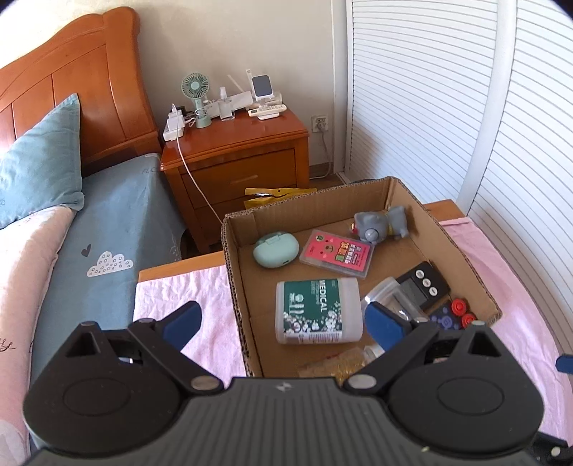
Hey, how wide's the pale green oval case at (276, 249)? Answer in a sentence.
The estimated width of the pale green oval case at (276, 249) is 6.0cm.
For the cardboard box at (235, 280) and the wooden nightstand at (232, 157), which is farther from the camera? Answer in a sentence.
In terms of distance to the camera, between the cardboard box at (235, 280) and the wooden nightstand at (232, 157) the larger belongs to the wooden nightstand.
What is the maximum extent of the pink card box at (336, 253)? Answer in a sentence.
From one end to the other, the pink card box at (336, 253) is roughly 8.8cm.
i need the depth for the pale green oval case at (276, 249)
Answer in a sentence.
The camera sees the pale green oval case at (276, 249) at a depth of 33.7cm.
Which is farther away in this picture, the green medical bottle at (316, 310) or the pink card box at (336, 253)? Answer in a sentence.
Between the green medical bottle at (316, 310) and the pink card box at (336, 253), the one lying at greater depth is the pink card box.
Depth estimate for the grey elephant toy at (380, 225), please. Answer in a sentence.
Along the camera's viewing axis, the grey elephant toy at (380, 225) is 32.1cm out.
